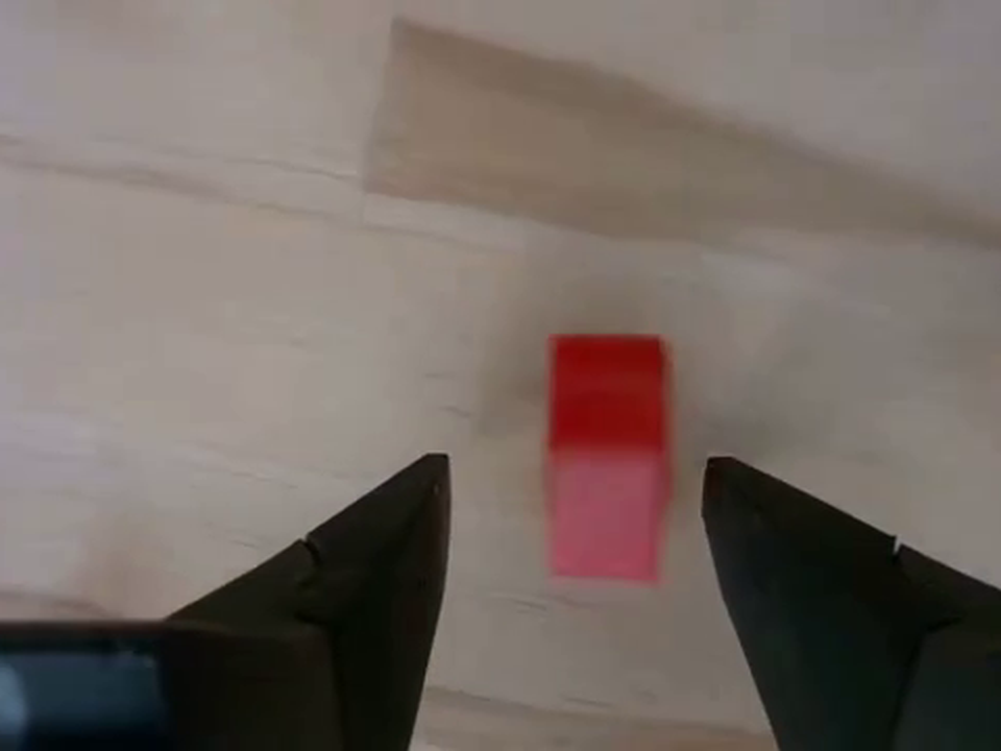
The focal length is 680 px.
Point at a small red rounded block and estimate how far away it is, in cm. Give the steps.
Pixel: (609, 466)
Endpoints: (607, 336), (607, 576)
Apparent size = 576 - 336 = 240 px
Actual size: about 3.4 cm
Distance from the camera = focal length * actual size / apparent size = 680 * 3.4 / 240 = 9.6 cm
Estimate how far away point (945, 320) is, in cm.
11.6
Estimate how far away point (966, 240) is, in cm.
11.5
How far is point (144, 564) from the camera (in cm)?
12.6
